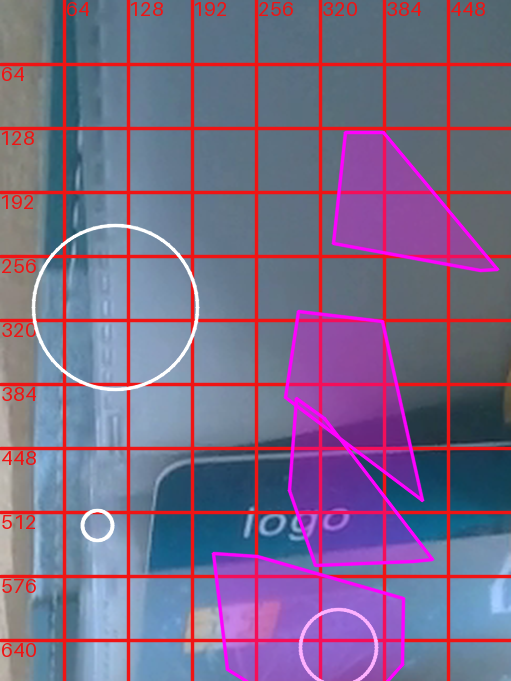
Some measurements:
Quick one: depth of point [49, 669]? 103 millimeters
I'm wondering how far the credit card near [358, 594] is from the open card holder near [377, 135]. 58 millimeters
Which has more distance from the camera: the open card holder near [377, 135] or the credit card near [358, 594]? The credit card
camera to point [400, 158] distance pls 77 millimeters
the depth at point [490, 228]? 84 millimeters
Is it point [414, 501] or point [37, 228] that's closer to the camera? Point [37, 228]
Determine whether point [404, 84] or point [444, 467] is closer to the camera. Point [404, 84]
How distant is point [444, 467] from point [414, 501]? 5 millimeters
